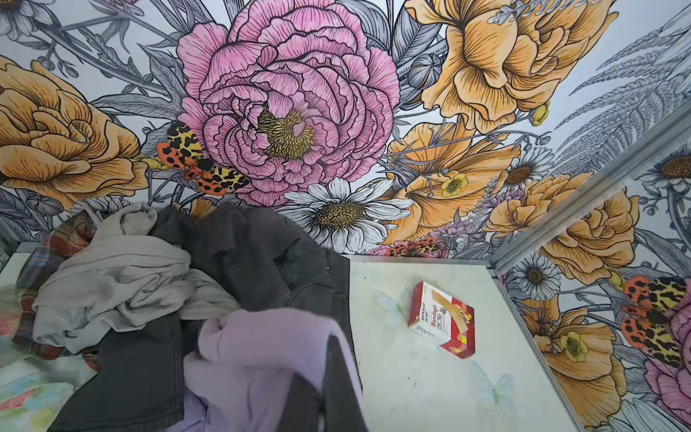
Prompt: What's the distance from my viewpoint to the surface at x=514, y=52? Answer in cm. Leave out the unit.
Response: 41.2

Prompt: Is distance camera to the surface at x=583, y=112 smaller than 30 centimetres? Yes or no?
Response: No

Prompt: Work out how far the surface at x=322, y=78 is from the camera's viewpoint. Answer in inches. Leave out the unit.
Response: 15.0

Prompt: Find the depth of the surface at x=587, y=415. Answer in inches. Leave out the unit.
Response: 27.5

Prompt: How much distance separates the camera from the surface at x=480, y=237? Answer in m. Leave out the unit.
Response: 0.794

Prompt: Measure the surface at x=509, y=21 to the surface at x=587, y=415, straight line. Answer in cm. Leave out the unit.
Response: 81.3

